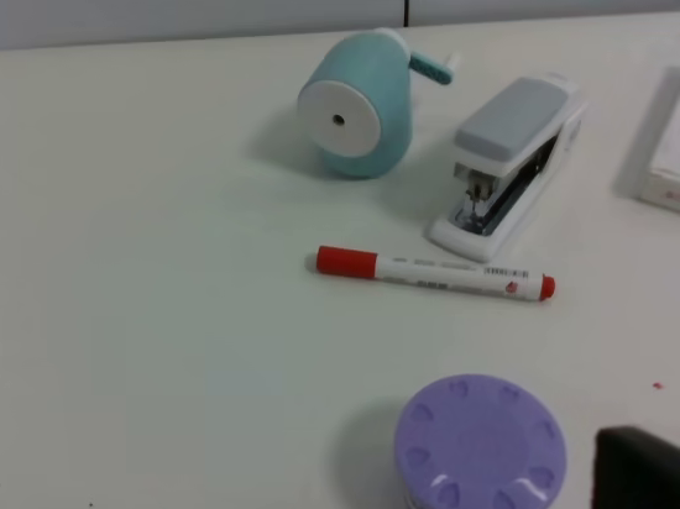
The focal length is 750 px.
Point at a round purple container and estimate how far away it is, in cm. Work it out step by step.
Pixel: (479, 461)
Endpoints: (396, 464), (565, 464)
Size in pixels = 565 − 396 = 169 px
Real size ≈ 7.6 cm
Distance from the camera = focal length × real size / size in pixels = 750 × 7.6 / 169 = 33.7 cm
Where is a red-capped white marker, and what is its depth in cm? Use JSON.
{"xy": [434, 273], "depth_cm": 46.8}
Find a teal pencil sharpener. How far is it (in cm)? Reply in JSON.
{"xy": [357, 104], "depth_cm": 47.8}
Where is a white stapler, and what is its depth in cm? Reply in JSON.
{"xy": [507, 166], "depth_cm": 43.7}
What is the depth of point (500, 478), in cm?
33.6
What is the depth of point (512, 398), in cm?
36.1
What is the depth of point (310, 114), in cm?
50.2
